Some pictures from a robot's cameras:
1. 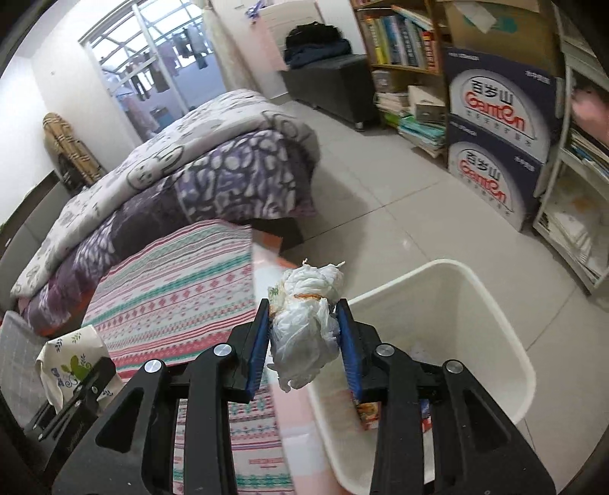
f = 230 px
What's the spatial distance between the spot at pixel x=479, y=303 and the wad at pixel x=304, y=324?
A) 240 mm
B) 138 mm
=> A) 240 mm
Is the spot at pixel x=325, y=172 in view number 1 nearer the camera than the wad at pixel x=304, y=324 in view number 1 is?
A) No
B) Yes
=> A) No
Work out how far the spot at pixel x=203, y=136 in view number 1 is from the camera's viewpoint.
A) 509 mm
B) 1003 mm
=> A) 509 mm
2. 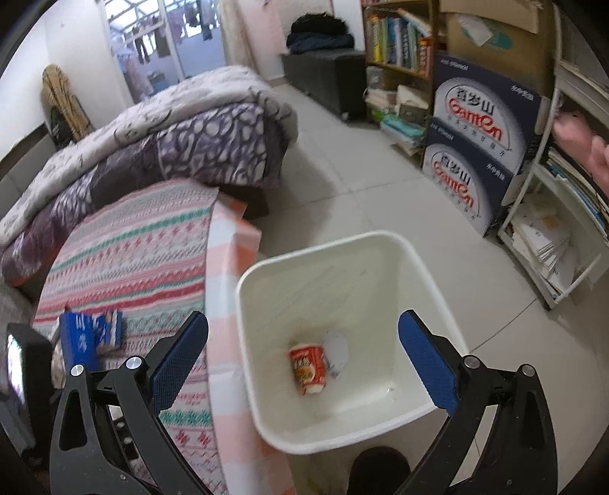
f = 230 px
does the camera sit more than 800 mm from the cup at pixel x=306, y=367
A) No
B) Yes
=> A) No
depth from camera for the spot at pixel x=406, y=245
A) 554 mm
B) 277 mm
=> B) 277 mm
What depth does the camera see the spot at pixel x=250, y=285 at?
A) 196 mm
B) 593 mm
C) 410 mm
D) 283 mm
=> D) 283 mm
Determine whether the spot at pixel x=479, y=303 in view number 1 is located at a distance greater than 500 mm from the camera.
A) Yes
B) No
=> B) No
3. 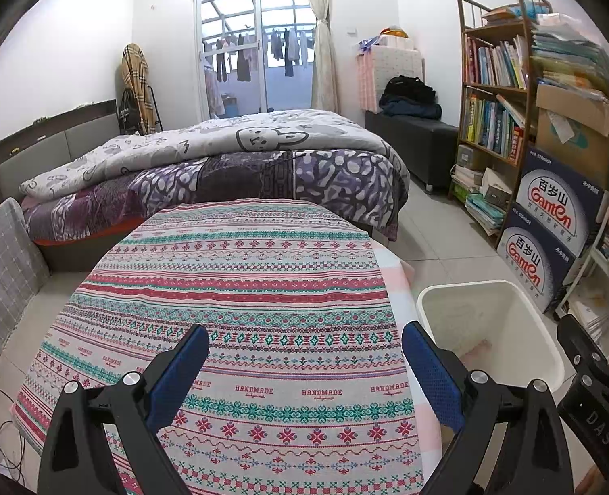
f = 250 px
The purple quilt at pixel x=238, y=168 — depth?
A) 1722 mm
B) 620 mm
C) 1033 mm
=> B) 620 mm
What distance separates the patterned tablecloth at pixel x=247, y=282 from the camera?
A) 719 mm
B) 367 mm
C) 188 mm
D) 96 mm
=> B) 367 mm
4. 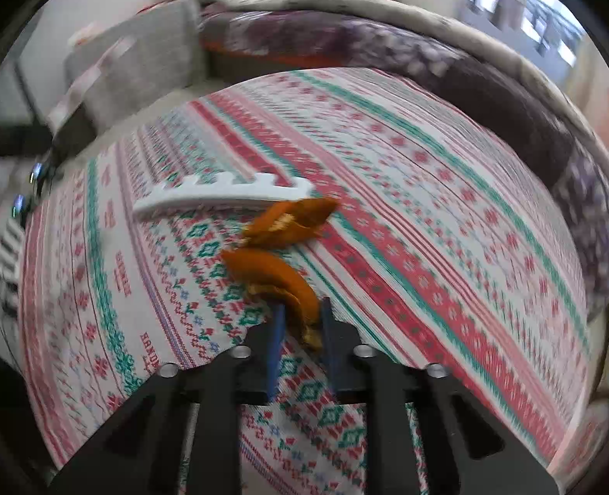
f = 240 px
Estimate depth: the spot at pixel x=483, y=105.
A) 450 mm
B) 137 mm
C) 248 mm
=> C) 248 mm
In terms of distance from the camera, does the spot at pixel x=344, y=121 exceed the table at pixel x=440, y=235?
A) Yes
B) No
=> A) Yes
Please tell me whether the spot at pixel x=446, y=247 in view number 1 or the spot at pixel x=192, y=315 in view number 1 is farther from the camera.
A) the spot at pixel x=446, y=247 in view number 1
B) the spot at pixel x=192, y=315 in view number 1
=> A) the spot at pixel x=446, y=247 in view number 1
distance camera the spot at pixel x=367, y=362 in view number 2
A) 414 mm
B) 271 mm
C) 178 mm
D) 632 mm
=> A) 414 mm
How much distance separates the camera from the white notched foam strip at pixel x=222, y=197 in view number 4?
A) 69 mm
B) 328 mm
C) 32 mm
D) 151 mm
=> D) 151 mm
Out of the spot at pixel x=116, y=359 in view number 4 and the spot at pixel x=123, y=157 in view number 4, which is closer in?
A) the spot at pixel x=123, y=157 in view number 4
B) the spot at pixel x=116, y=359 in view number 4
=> B) the spot at pixel x=116, y=359 in view number 4
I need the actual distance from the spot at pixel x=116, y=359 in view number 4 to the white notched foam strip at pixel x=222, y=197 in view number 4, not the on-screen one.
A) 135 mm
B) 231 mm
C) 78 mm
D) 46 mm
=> A) 135 mm
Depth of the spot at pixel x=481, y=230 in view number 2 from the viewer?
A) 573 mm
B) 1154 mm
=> A) 573 mm
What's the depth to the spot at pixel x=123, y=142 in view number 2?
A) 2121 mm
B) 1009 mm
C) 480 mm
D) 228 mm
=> C) 480 mm
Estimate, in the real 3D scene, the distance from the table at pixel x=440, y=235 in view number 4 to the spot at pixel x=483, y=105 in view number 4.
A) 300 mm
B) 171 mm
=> A) 300 mm
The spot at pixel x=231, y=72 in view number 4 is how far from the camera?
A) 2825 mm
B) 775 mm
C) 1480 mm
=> B) 775 mm
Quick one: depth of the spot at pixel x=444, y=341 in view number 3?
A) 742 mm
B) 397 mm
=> B) 397 mm
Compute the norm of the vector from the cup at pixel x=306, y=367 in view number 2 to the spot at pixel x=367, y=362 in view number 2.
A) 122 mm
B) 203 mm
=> A) 122 mm
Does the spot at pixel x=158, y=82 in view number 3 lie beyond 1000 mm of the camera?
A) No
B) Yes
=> B) Yes
